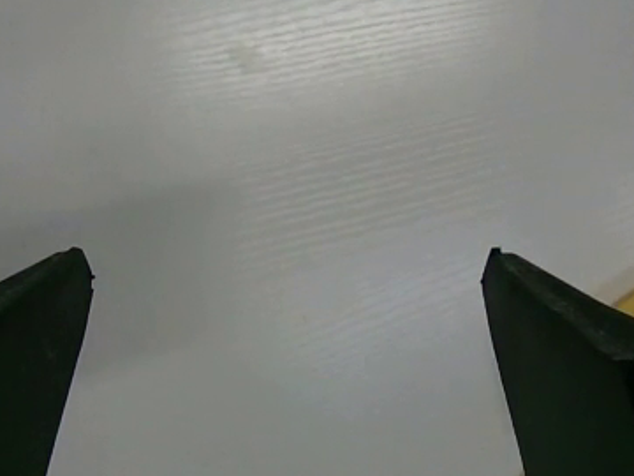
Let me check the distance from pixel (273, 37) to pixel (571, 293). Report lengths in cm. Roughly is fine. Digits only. 19
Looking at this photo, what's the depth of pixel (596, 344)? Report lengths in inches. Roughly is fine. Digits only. 4
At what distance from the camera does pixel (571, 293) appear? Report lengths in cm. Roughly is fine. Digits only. 12
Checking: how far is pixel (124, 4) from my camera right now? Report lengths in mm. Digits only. 255
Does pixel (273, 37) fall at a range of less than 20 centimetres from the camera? no
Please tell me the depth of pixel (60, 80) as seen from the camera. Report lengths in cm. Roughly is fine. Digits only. 25
